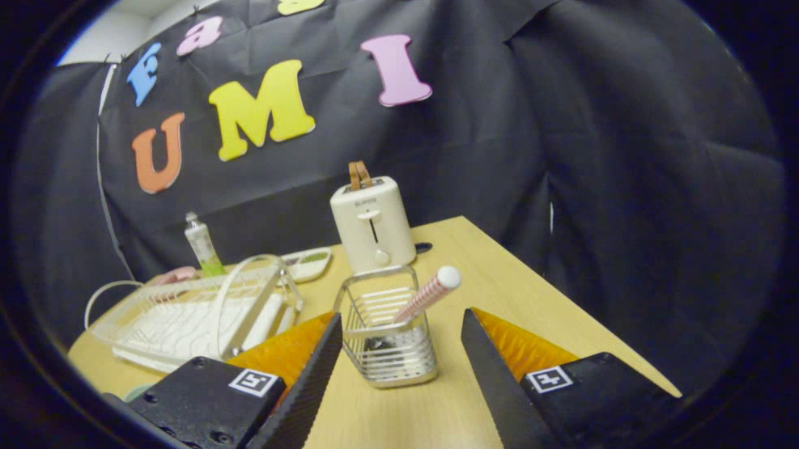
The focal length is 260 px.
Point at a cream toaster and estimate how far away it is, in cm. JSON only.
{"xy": [368, 210], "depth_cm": 40.5}
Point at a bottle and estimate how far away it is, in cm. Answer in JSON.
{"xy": [196, 233], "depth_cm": 45.5}
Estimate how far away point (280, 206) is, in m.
0.70
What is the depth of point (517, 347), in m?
0.10
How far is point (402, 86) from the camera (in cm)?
68.2
